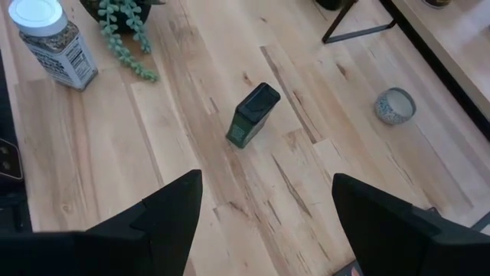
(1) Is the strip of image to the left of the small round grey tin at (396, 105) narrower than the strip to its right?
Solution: no
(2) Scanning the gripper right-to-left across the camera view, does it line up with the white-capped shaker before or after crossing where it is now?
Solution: after
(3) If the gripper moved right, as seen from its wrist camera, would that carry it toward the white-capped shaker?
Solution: no
